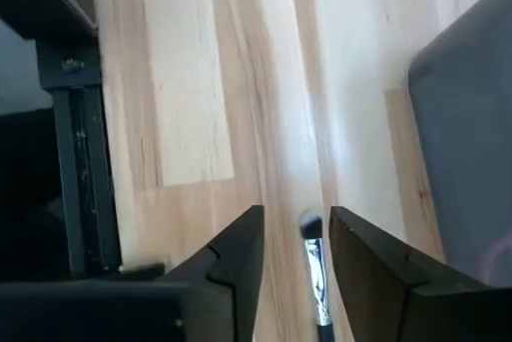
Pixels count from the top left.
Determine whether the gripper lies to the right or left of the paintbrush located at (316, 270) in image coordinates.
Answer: Left
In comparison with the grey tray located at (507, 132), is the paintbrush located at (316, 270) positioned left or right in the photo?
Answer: Left
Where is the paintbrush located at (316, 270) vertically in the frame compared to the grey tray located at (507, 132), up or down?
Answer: Down
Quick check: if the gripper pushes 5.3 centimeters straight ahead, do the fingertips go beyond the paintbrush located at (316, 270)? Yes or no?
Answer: Yes
